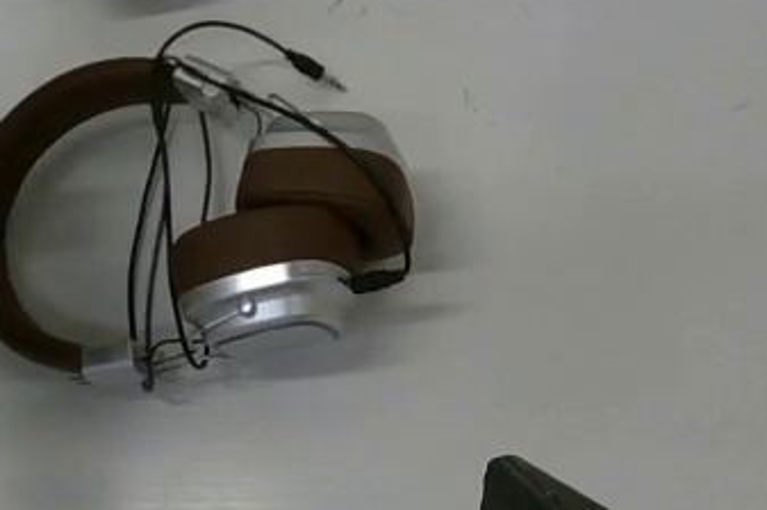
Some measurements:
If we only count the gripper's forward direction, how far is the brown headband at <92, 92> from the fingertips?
Approx. 0.289 m.

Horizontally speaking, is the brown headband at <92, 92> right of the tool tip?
No.

